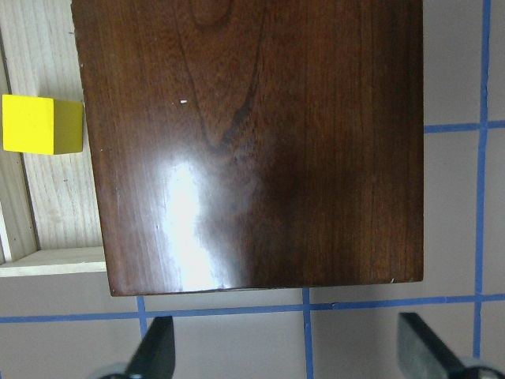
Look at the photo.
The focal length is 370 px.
| the block up/down from approach axis (gripper frame) | Up: 0.10 meters |
| end effector approach offset of the block | 0.18 meters |
| the block left/right from fingers | Left: 0.21 meters |
